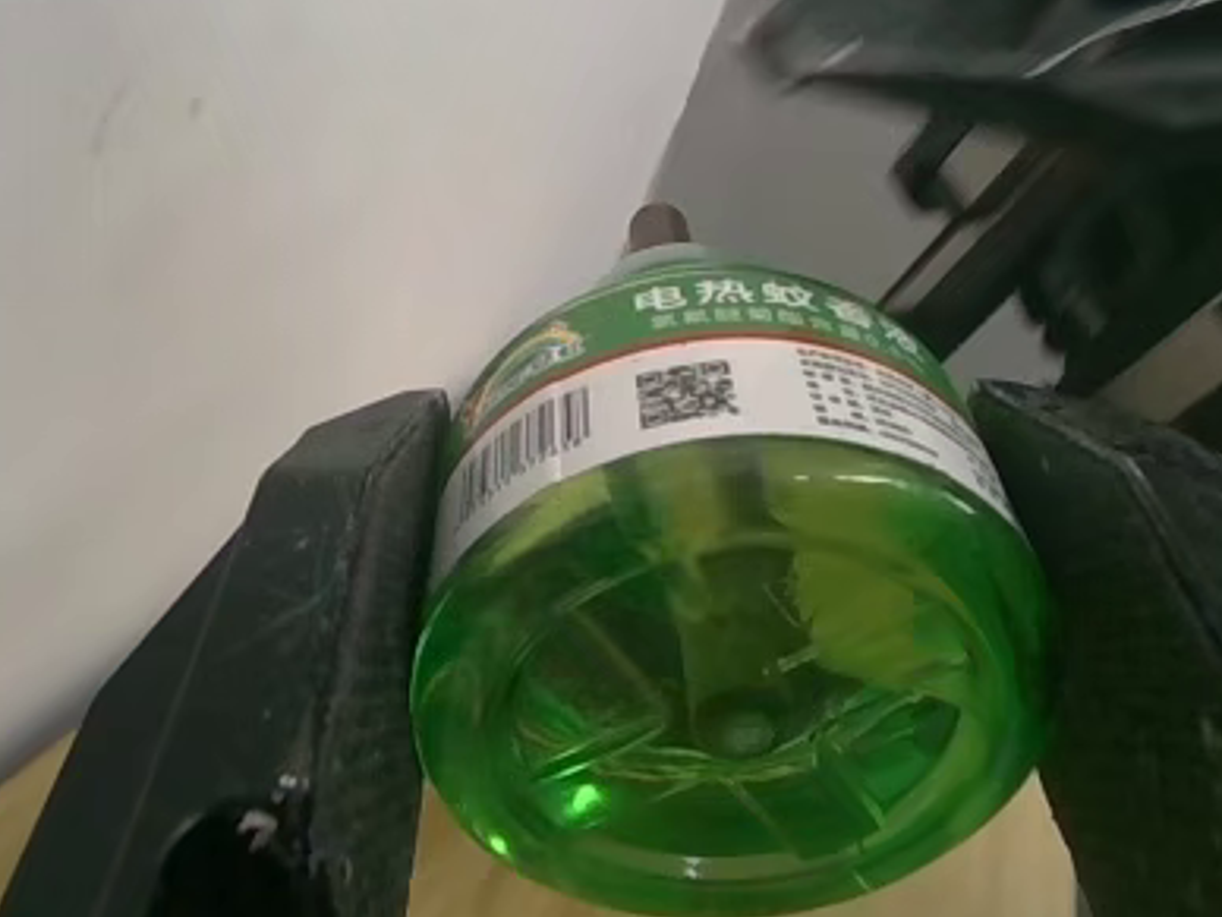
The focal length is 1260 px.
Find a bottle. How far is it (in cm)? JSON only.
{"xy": [738, 609], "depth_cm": 7.6}
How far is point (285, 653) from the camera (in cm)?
6.4
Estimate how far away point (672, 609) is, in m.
0.075
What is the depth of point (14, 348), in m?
0.263
